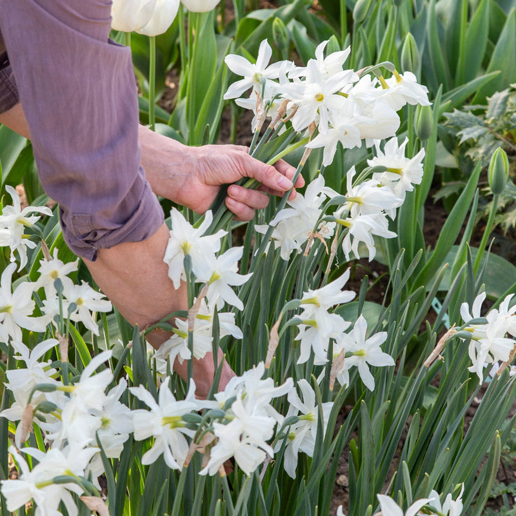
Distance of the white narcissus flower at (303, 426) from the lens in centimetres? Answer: 118.6
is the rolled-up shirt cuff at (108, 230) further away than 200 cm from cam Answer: No.
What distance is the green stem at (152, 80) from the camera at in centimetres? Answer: 192.0
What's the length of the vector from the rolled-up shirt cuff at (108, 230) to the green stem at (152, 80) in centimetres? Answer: 91.2
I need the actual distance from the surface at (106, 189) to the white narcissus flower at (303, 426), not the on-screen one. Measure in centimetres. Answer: 37.6
